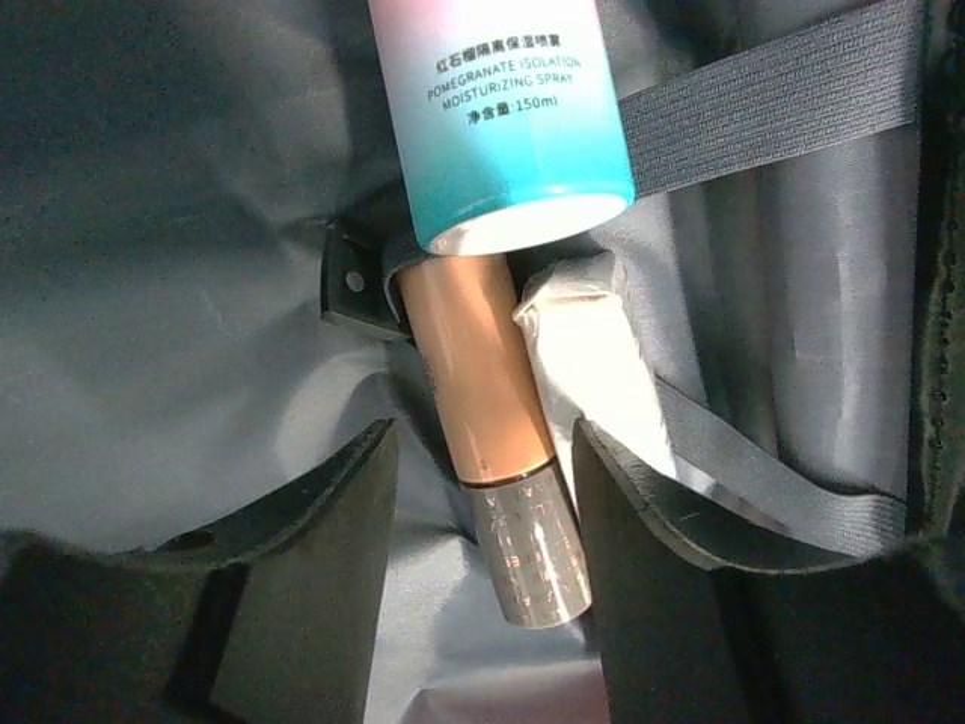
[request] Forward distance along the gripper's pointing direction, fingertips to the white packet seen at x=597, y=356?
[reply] 0.014 m
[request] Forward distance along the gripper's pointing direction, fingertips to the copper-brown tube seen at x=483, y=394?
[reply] 0.014 m
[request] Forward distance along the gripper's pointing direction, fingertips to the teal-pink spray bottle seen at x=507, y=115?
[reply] 0.014 m
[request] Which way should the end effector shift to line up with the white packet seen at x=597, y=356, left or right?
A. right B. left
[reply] A.
